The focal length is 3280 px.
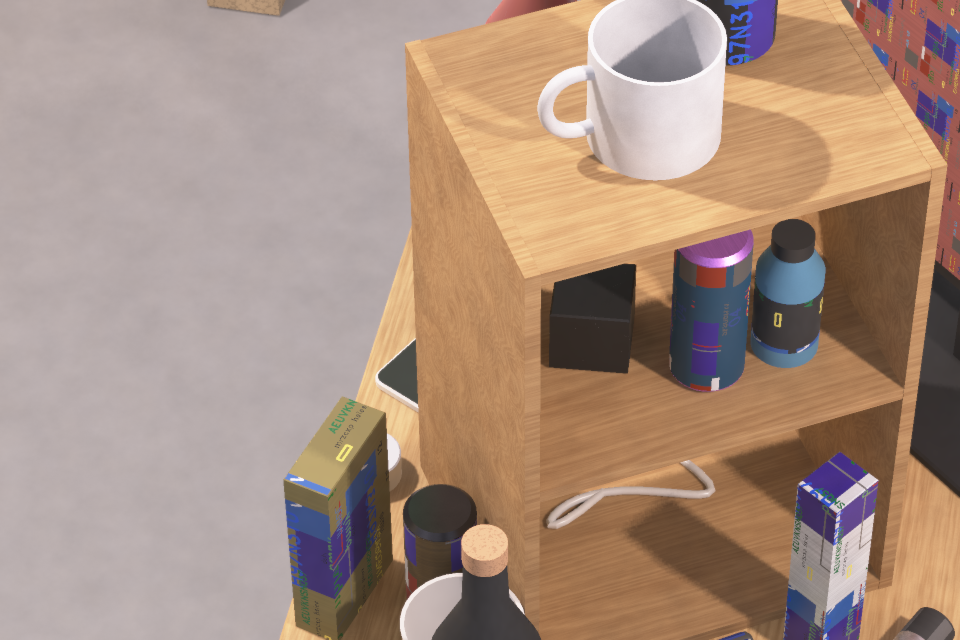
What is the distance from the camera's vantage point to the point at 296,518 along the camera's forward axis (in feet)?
7.691

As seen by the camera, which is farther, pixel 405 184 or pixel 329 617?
pixel 405 184

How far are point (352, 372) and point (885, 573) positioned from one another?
3.784 feet

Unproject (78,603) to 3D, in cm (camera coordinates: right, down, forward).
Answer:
(-40.4, 28.5, 330.1)

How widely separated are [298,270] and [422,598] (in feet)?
4.294

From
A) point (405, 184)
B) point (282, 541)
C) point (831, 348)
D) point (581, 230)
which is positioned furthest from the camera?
point (405, 184)

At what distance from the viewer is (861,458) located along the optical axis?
2422 millimetres

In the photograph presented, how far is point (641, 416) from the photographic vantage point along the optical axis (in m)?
2.281

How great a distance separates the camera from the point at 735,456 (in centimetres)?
253.8

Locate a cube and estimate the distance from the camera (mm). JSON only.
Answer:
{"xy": [593, 320], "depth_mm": 2270}

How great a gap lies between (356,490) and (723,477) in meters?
0.322

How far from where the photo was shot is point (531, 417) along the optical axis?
217.4 cm

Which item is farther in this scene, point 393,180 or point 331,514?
point 393,180

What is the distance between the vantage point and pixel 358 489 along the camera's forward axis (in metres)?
2.361

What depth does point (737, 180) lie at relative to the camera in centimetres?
213.2

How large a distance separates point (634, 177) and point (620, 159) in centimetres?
1.6

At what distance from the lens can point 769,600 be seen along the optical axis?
244.2 cm

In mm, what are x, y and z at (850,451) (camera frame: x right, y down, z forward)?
(276, 98, 2441)
